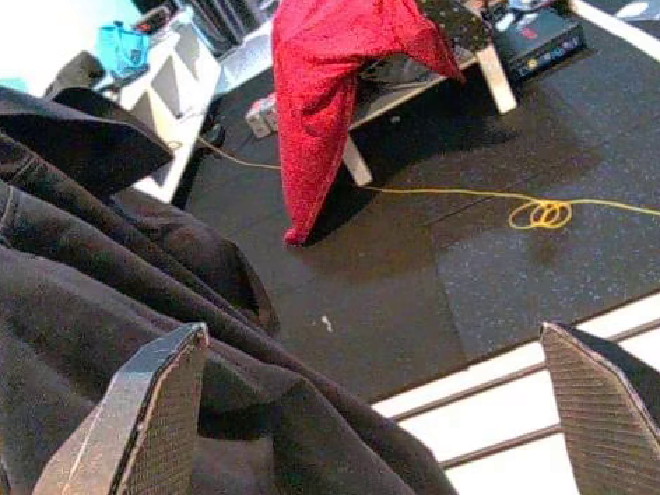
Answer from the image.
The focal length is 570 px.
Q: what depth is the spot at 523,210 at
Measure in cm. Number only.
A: 129.2
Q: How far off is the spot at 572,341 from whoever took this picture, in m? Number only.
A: 0.102
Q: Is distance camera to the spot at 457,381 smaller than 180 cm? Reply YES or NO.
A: YES
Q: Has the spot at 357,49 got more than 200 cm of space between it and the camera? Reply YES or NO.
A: NO
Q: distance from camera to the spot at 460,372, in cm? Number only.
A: 106.2
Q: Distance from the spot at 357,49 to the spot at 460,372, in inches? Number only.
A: 29.7
